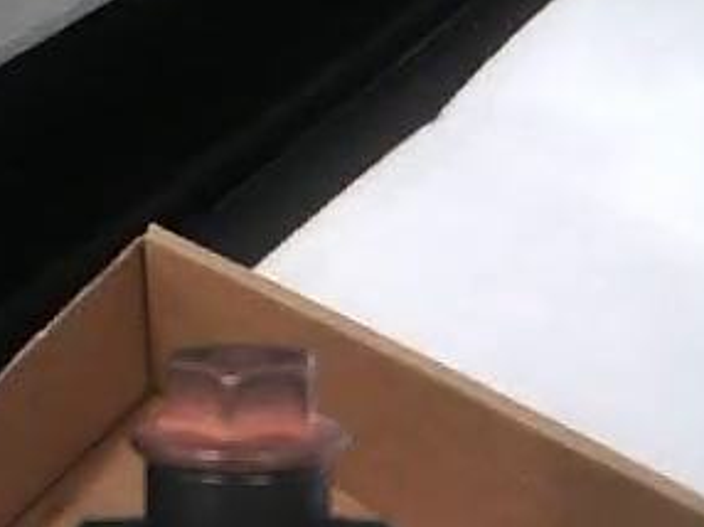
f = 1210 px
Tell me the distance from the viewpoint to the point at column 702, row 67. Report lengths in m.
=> ~0.394 m.
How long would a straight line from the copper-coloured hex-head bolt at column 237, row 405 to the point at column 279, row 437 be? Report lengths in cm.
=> ~0.5 cm.
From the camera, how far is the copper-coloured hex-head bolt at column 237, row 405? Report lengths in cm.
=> ~10.5 cm.
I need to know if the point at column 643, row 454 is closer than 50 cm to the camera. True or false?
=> True.
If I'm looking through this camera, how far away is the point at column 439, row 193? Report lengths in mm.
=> ~346 mm.
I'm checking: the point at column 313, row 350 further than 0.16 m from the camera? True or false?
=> True.
